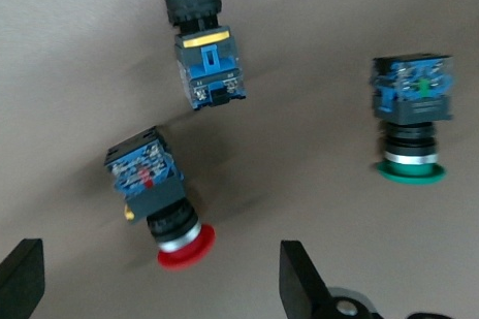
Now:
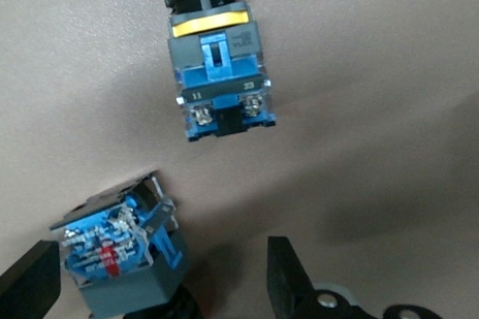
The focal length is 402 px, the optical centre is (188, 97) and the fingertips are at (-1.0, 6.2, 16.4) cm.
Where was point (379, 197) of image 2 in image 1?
[302, 135]
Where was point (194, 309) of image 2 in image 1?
[192, 208]
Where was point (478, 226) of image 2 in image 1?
[359, 148]
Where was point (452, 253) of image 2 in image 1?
[344, 166]
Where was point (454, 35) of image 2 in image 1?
[347, 34]
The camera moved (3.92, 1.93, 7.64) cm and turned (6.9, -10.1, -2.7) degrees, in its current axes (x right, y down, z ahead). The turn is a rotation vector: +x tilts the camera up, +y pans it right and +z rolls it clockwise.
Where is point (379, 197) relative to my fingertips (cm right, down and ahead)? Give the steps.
In image 1: (302, 135)
Lens distortion: small
Corrected for the turn = (302, 135) rotated by (-6.9, 10.1, 2.7) degrees = (384, 197)
Shift in x = 384 - 379 = 5 px, too small to triangulate
Depth by eye ≈ 16.4 cm
Right of the camera = (x - centre x) · depth / focal length = (379 - 188) · 16.4 / 402 = 7.8 cm
Down from the camera = (y - centre y) · depth / focal length = (197 - 97) · 16.4 / 402 = 4.1 cm
From the fingertips = (right, down, depth) - fingertips = (7.8, 4.1, 16.4) - (-1.0, 6.2, 16.4) = (8.8, -2.1, 0.0) cm
Between the fingers? no
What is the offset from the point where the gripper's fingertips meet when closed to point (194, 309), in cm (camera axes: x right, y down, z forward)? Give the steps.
In image 1: (192, 208)
Lens distortion: small
Corrected for the turn = (192, 208) rotated by (-6.9, 10.1, 2.7) degrees = (259, 266)
Shift in x = 259 - 194 = 65 px
Pixels from centre = 259 - 188 = 71 px
Depth = (focal length · move right - pixels from centre · move ahead) / shift = (402 · 3.92 - 71 · 7.64) / 65 = (1575.84 - 542.44) / 65 = 1033.4 / 65 = 15.9 cm
Right of the camera = (x - centre x) · depth / focal length = (194 - 188) · 15.9 / 402 = 0.2 cm
Down from the camera = (y - centre y) · depth / focal length = (309 - 97) · 15.9 / 402 = 8.4 cm
From the fingertips = (right, down, depth) - fingertips = (0.2, 8.4, 15.9) - (-1.0, 6.2, 16.4) = (1.2, 2.2, -0.5) cm
Between the fingers? no
